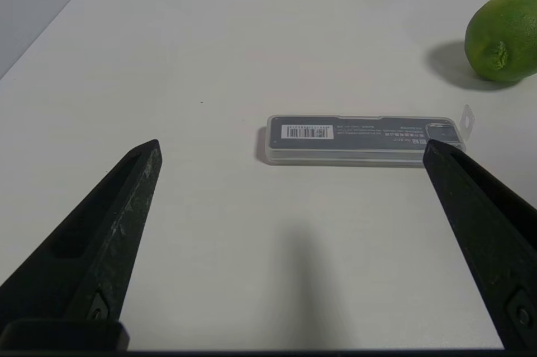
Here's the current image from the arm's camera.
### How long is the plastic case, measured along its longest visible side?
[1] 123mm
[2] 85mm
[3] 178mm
1

